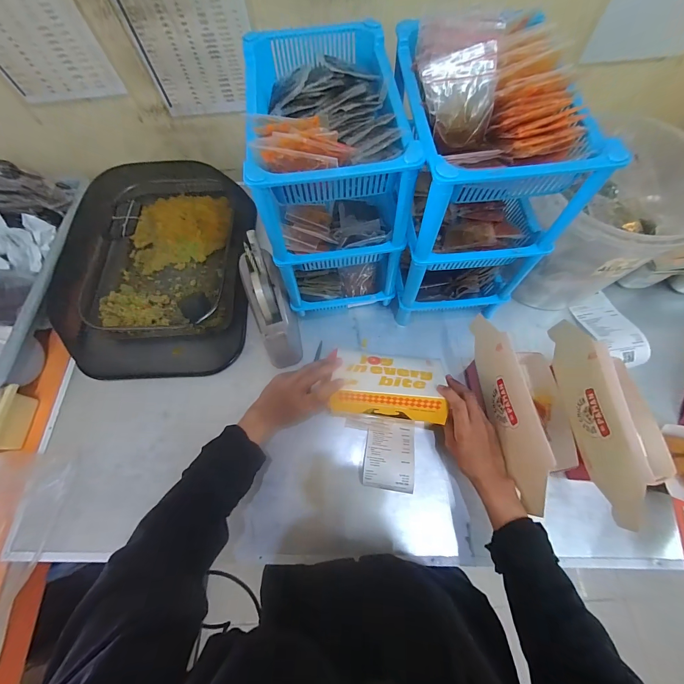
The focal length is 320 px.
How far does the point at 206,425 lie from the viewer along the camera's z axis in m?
0.67

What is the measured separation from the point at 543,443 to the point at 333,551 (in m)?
0.34

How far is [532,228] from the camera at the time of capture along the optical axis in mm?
475

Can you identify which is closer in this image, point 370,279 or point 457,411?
point 457,411

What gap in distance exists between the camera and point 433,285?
23.55 inches

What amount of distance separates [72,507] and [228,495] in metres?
0.30

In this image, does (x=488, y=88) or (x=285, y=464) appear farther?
(x=285, y=464)

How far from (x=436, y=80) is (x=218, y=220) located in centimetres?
49.0

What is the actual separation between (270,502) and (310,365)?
235 millimetres

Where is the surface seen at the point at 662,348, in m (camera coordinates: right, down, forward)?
(0.587, 0.013, 0.584)

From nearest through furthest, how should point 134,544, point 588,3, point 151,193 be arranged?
1. point 134,544
2. point 588,3
3. point 151,193

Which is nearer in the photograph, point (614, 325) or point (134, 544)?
point (134, 544)

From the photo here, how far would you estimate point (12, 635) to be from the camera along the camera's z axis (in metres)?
0.48

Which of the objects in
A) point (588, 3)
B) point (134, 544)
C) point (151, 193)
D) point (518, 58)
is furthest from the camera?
point (151, 193)

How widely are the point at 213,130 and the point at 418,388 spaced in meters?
0.71

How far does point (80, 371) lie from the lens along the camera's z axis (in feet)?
2.01

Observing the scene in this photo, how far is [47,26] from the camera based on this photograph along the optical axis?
0.53m

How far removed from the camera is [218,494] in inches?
15.74

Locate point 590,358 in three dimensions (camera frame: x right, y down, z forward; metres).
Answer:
(0.335, 0.022, 0.430)

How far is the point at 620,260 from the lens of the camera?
1.519 feet

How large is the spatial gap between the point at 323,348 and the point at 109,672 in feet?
1.54

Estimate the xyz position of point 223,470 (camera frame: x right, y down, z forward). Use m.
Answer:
(-0.156, 0.170, 0.420)

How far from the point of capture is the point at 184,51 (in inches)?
22.41
